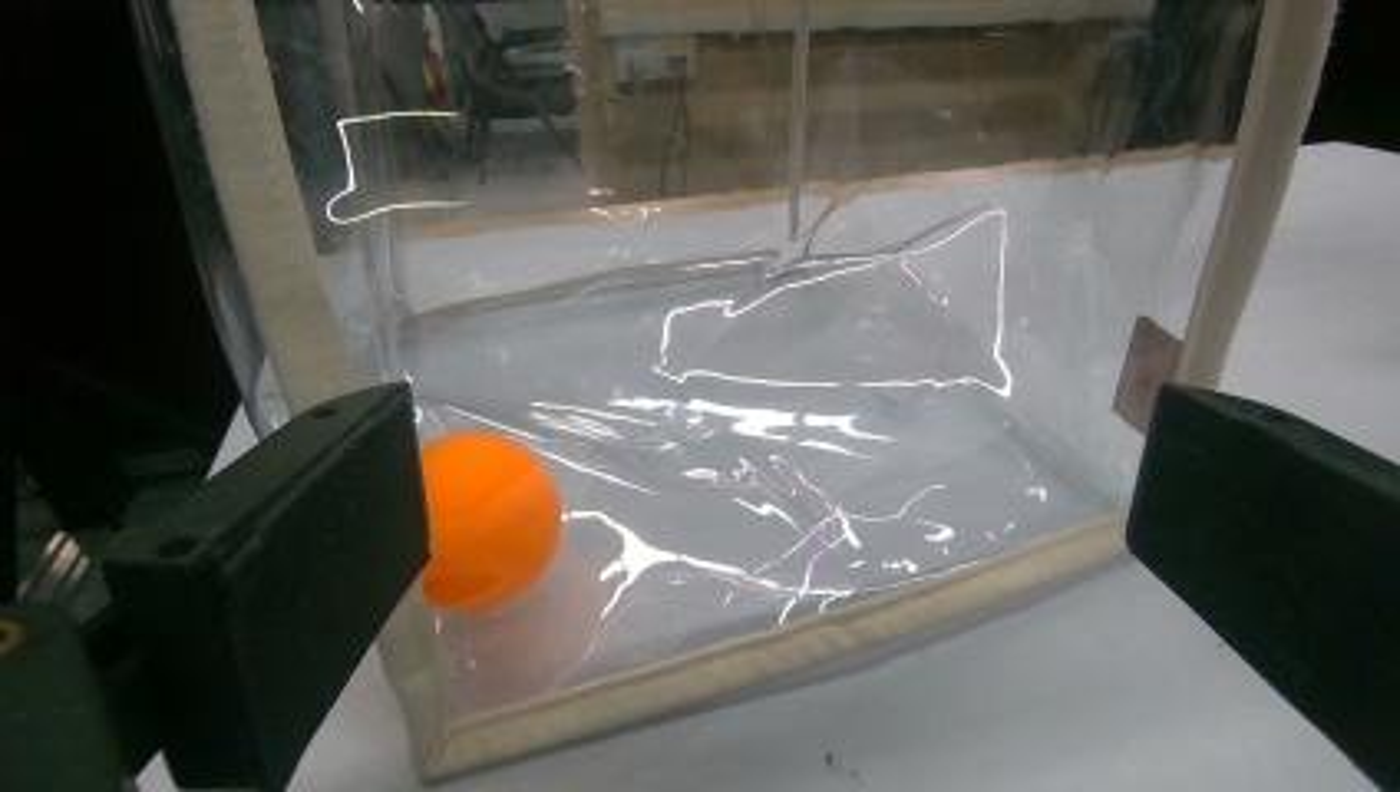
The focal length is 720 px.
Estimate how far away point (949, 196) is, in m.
0.496
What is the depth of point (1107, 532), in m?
0.199
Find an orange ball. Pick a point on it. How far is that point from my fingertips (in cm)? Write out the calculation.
Where the fingertips would meet: pixel (764, 409), depth ≈ 11.2 cm
Orange ball: pixel (487, 486), depth ≈ 17.0 cm
Ahead = object depth − fingertip depth = 17.0 − 11.2 = 5.8 cm
Right of the fingertips ≈ -6.0 cm
Down from the fingertips ≈ 1.9 cm
Straight-line distance = √(ahead² + right² + down²) = √(5.8² + (-6.0)² + 1.9²) = 8.6 cm
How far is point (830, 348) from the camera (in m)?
0.309
